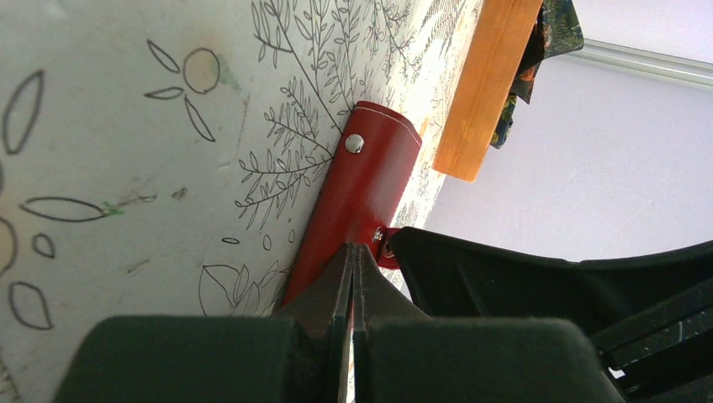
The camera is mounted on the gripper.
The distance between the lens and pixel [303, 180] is 4.6 inches.
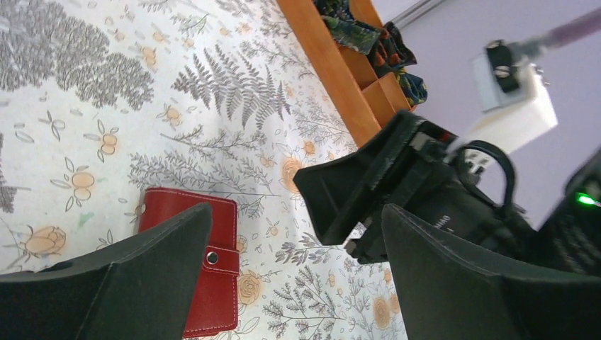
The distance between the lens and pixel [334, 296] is 13.8 inches.
